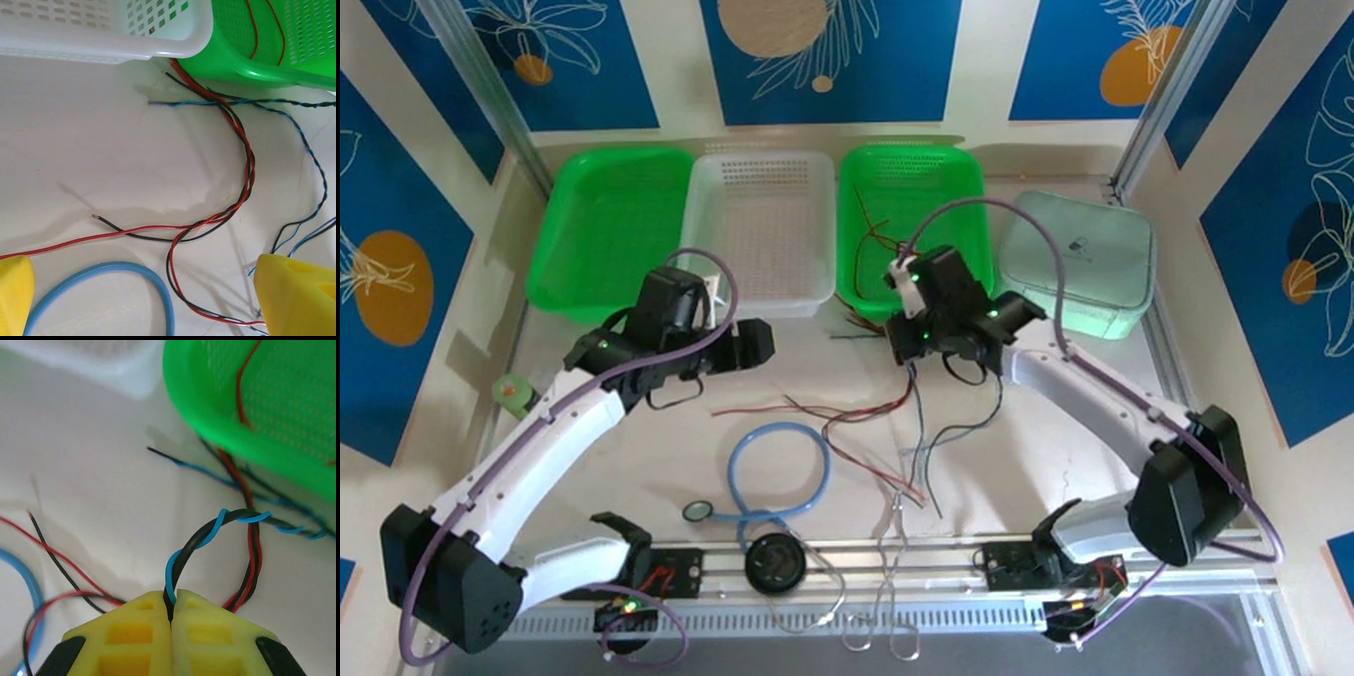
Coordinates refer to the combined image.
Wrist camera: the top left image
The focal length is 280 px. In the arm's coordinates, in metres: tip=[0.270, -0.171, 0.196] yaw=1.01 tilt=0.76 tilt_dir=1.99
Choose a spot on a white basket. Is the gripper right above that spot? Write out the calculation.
White basket: pixel (54, 32)
Where the gripper would land: (51, 234)
Offset right in the image ≈ -0.020 m
Offset up in the image ≈ 0.127 m
Image right, in the arm's axes = (cos(yaw), sin(yaw)) = (cos(1.01), sin(1.01)) = (0.532, 0.847)
Image up, in the arm's axes = (-sin(yaw), cos(yaw)) = (-0.847, 0.532)
Move = offset right · image right + offset up · image up = -0.020 · (0.532, 0.847) + 0.127 · (-0.847, 0.532) = (-0.118, 0.051) m
New position = tip + move = (0.270, -0.171) + (-0.118, 0.051) = (0.152, -0.120) m
Length of the move = √((-0.118)² + 0.051²) = 0.129 m
Lined up (within 0.02 m)? 0.129 ≥ 0.02, so no
